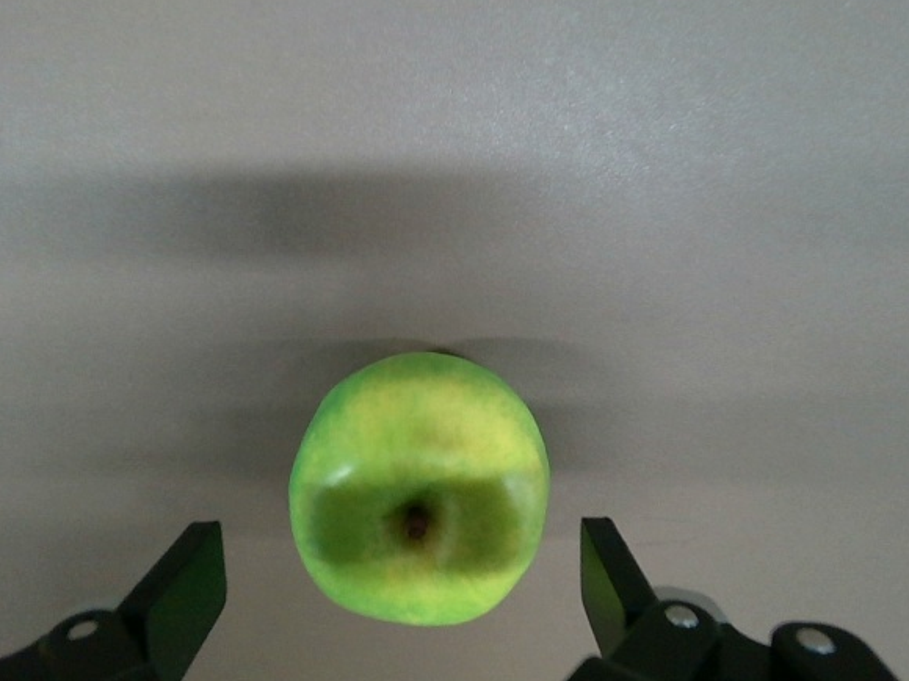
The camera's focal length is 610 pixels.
Confirm or deny: the apple is wider than 0.036 m. (yes/no)
Answer:
yes
Range to the apple (meters)? No need to be exact.
Answer:
Looks like 0.16 m.
